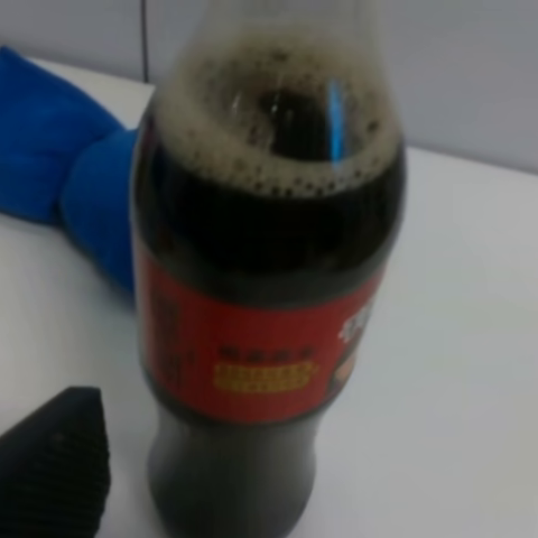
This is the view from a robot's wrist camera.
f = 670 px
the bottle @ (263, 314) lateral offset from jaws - left by 0.017 meters
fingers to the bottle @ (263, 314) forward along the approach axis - 0.027 meters
